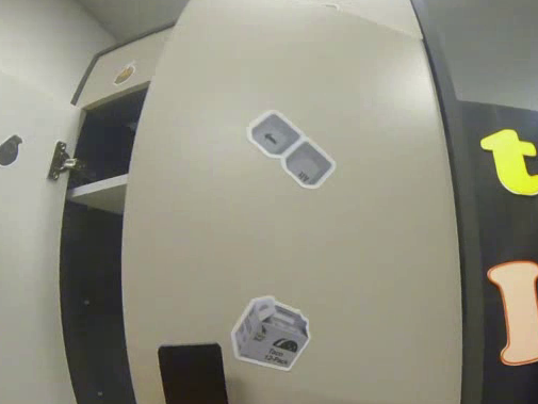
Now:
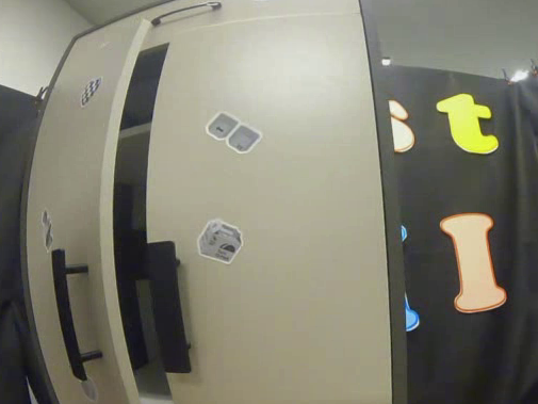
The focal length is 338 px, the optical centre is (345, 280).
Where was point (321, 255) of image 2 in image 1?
[397, 342]
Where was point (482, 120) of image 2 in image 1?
[527, 159]
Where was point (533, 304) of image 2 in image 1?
out of view
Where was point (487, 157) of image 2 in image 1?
[533, 198]
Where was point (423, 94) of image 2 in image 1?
[467, 130]
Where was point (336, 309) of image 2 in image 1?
[409, 403]
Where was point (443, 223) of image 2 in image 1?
[490, 272]
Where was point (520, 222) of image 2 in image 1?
out of view
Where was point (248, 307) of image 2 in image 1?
[306, 401]
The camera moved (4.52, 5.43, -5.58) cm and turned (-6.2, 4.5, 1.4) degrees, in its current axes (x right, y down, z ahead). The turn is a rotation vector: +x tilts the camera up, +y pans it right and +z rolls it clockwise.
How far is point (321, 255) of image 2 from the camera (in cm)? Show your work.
In image 1: (397, 342)
Lens distortion: too large to triangulate
Depth by eye ≈ 32.9 cm
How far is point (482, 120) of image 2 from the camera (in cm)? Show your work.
In image 1: (527, 159)
Lens distortion: too large to triangulate
Depth by eye ≈ 101.5 cm
